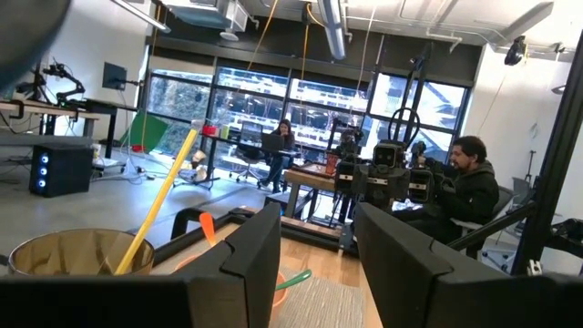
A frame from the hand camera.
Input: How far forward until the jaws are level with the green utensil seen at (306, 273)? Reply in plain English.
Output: It's 9.2 inches.
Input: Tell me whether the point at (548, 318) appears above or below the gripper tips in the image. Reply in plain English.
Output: In the image, the point at (548, 318) is below the gripper tips.
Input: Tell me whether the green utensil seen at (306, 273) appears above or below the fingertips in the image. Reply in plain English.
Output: The green utensil seen at (306, 273) appears below the fingertips in the image.
